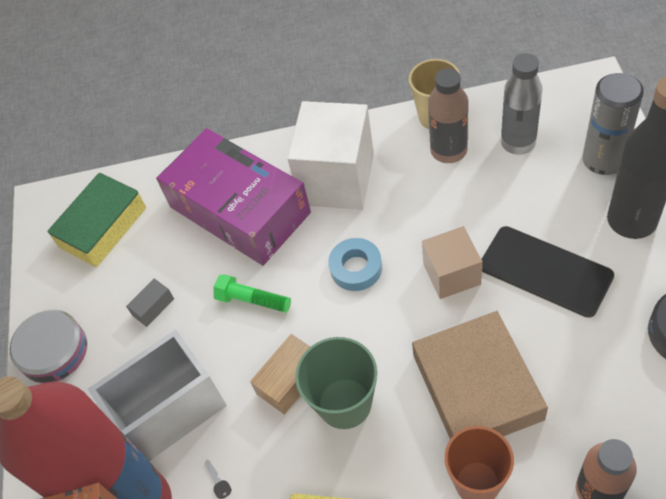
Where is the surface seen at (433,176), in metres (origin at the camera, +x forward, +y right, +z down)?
(1.110, 0.130, -0.095)

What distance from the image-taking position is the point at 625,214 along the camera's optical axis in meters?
0.994

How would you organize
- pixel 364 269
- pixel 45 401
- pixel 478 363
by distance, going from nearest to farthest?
pixel 45 401
pixel 478 363
pixel 364 269

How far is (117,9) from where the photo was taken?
2672mm

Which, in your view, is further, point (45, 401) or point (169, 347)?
point (169, 347)

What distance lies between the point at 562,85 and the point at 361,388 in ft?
1.681

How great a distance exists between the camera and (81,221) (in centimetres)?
109.0

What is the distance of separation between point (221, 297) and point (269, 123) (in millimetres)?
1381

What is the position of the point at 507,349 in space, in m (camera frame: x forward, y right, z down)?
(0.928, 0.189, 0.108)

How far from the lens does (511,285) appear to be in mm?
1009

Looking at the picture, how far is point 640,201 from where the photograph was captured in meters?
0.960

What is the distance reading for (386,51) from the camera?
2.437 meters

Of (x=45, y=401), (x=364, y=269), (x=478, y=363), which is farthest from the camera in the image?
(x=364, y=269)

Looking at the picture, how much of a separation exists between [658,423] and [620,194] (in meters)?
0.258

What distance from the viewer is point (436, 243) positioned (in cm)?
99.3

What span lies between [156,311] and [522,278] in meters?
0.438

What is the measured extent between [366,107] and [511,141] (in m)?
0.194

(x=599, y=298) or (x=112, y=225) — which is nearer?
(x=599, y=298)

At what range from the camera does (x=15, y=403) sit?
25.95 inches

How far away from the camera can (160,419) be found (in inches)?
35.59

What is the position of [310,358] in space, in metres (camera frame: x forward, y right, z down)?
(0.916, -0.024, 0.117)

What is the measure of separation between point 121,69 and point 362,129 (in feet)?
5.493

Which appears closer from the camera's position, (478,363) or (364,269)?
(478,363)
